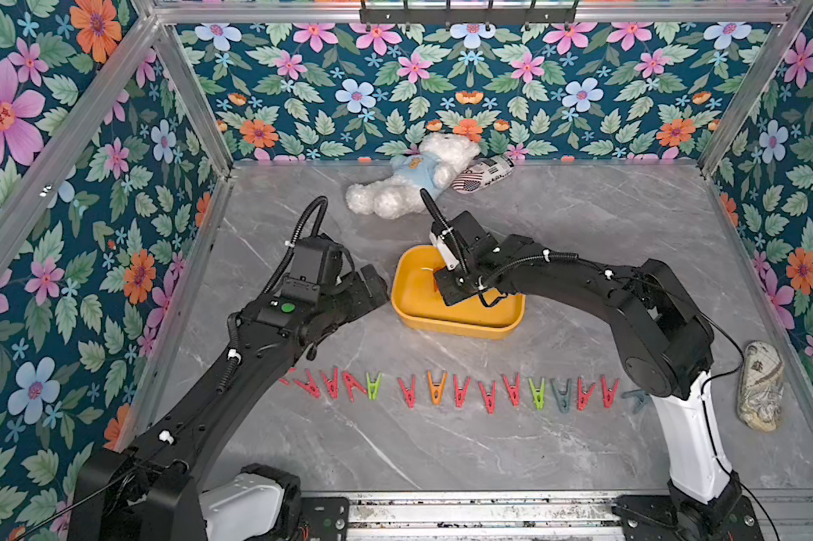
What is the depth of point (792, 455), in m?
0.822
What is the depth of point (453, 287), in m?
0.877
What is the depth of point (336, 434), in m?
0.846
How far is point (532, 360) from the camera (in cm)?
91.9
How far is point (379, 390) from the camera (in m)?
0.878
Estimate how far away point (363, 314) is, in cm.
76.0
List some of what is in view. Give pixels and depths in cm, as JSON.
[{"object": "orange clothespin", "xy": [435, 388], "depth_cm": 87.4}, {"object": "grey teal clothespin", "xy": [562, 398], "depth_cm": 86.1}]
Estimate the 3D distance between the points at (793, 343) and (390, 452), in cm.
79.4
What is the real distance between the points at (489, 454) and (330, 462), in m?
0.257
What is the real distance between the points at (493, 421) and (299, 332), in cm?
41.9
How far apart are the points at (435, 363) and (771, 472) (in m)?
0.564
